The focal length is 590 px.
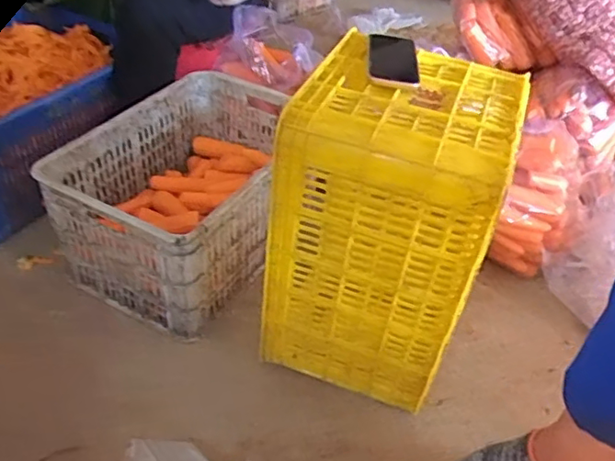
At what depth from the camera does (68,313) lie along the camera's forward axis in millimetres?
1194

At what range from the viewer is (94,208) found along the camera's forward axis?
3.405 feet

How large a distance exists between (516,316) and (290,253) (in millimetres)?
596

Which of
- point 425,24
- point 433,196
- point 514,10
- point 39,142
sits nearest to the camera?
point 433,196

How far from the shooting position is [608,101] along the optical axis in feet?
4.65

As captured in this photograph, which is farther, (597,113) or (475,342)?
(597,113)

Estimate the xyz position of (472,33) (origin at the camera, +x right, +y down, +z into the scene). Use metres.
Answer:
(0.418, -0.499, 1.493)

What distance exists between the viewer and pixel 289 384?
1.09 metres

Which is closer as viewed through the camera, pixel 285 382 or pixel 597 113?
pixel 285 382

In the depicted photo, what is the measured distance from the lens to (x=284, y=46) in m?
1.84

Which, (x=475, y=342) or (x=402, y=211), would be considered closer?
(x=402, y=211)

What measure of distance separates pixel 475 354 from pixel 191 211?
649mm

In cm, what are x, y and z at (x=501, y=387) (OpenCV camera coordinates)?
(36.4, 29.4, 110.7)

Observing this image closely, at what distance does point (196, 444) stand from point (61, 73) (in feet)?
3.67

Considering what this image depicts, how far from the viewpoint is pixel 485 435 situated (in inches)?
40.32

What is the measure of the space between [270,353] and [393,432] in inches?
10.11

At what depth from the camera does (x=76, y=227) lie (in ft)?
3.79

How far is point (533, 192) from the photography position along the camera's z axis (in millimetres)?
1161

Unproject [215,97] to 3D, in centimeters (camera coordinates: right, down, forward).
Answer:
(-23.6, -34.1, 151.4)

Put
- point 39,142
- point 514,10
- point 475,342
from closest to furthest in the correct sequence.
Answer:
1. point 475,342
2. point 39,142
3. point 514,10

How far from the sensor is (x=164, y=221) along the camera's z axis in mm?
1236

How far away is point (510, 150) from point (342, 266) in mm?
286

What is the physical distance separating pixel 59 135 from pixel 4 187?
0.19 meters
